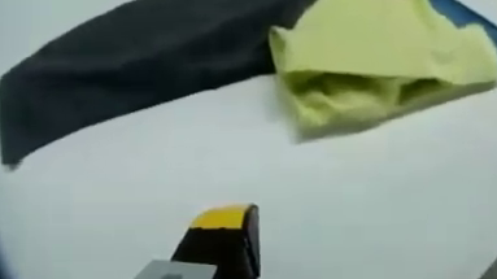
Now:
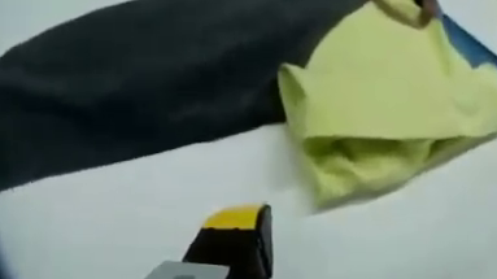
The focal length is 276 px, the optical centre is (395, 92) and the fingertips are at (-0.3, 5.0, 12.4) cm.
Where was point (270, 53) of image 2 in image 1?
[261, 21]
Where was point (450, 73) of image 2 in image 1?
[433, 31]
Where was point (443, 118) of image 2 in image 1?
[415, 62]
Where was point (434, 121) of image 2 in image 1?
[404, 63]
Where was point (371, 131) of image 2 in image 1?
[344, 68]
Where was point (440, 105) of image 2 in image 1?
[413, 52]
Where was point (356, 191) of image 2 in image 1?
[334, 121]
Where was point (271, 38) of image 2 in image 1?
[262, 10]
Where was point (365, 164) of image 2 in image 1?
[338, 97]
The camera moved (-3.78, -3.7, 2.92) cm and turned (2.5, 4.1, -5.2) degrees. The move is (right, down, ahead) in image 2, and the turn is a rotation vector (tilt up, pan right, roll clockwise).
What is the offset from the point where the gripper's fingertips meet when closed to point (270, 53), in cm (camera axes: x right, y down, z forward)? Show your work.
In image 1: (261, 21)
Lens distortion: too large to triangulate
Estimated depth ≈ 18.8 cm
Right of the camera ≈ -9.2 cm
Down from the camera ≈ -2.8 cm
Offset = (right, down, depth) - fingertips = (-9.2, -2.8, 18.8) - (-0.3, 5.0, 12.4) = (-8.9, -7.8, 6.4) cm
Between the fingers? no
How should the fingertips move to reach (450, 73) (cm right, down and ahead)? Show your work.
In image 1: (433, 31)
Lens distortion: small
With the camera's turn undone = (433, 31) rotated by (-2.5, -4.1, 5.2) degrees = (418, 47)
Parallax in x = 418 - 450 = -32 px
Pixels from centre = 418 - 395 = 23 px
Depth = (focal length × move right - pixels from centre × move ahead) / parallax = (276 × (-3.78) - 23 × 2.92) / (-32) = (-1043.28 - 67.16) / (-32) = -1110.44 / (-32) = 34.7 cm
Right of the camera ≈ 7.1 cm
Down from the camera ≈ -2.4 cm
Offset = (right, down, depth) - fingertips = (7.1, -2.4, 34.7) - (-0.3, 5.0, 12.4) = (7.4, -7.4, 22.3) cm
Between the fingers? no
